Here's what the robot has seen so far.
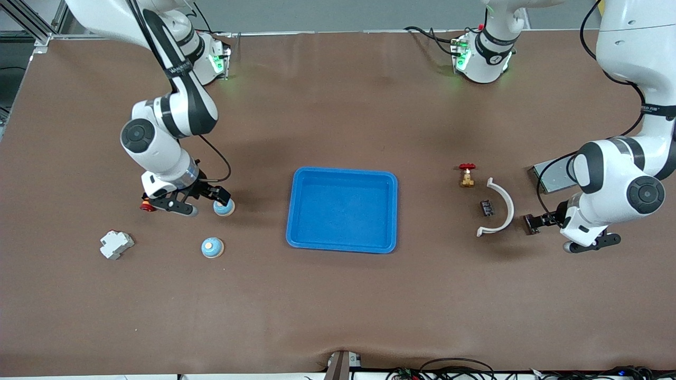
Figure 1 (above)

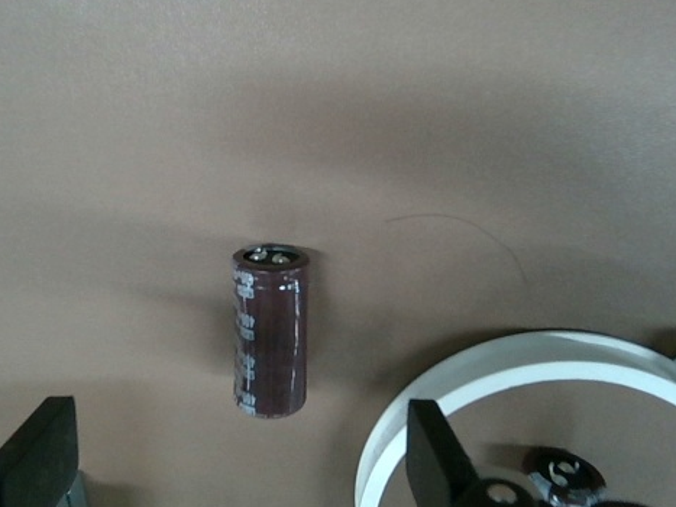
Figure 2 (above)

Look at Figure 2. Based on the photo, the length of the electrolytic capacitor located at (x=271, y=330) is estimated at 67 mm.
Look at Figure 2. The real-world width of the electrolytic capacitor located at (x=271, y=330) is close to 27 mm.
